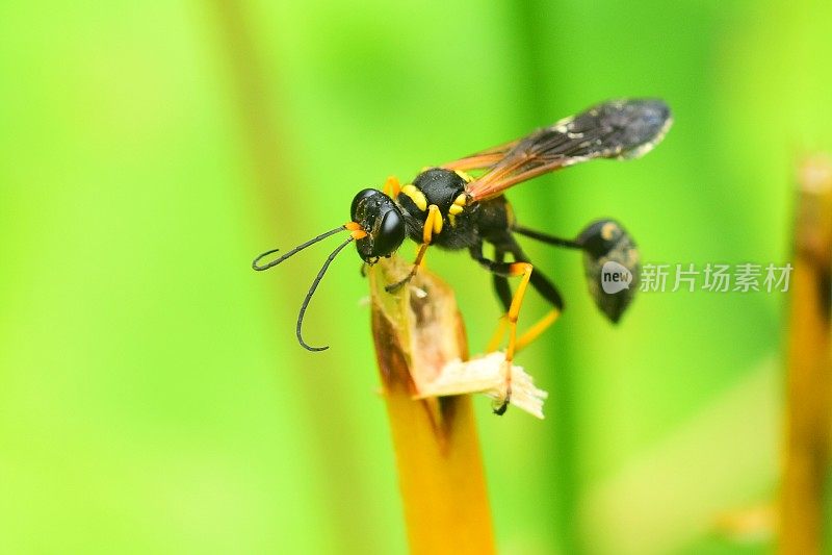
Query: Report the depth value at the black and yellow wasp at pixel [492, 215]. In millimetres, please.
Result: 74 millimeters
